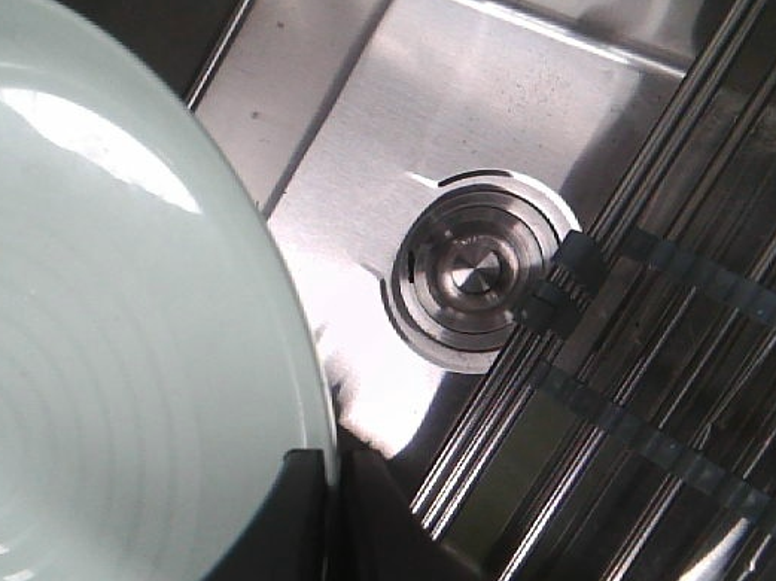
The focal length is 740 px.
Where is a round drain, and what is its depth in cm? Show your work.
Pixel: (483, 242)
Edge pixels: (417, 350), (525, 177)
Size in the image = sqrt((525 - 417)**2 + (350 - 177)**2) = 204 px
Actual size ~ 13.6 cm
Depth = focal length * actual size / size in the image = 740 * 13.6 / 204 = 49.3 cm
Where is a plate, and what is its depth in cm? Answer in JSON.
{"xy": [90, 371], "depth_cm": 16.4}
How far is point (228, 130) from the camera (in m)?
0.590
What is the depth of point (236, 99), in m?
0.591
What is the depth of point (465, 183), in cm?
50.7
